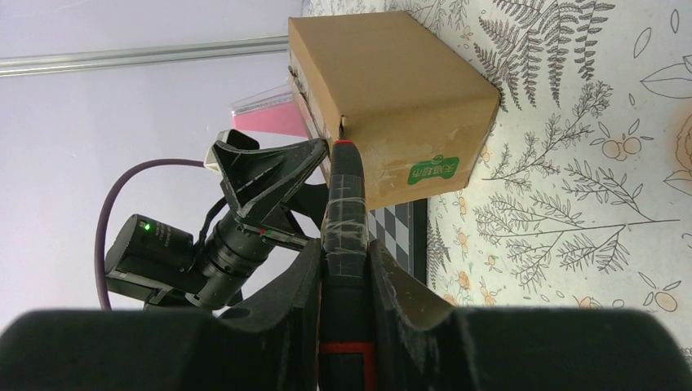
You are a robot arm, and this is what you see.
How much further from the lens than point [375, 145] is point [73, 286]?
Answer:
55.6 cm
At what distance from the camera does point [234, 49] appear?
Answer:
90.2 cm
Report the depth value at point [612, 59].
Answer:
16.9 cm
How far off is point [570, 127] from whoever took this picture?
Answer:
19.8 cm
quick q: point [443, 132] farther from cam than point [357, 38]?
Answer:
nope
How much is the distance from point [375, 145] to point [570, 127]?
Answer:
11.6 cm
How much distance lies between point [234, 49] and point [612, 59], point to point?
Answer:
90.4 cm
